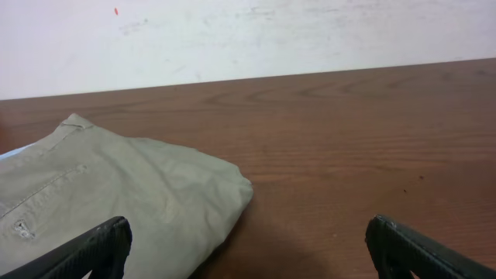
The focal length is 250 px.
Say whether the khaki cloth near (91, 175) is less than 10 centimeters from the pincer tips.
No.
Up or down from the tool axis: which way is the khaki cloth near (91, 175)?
Down.
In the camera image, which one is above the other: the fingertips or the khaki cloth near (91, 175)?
The khaki cloth near (91, 175).
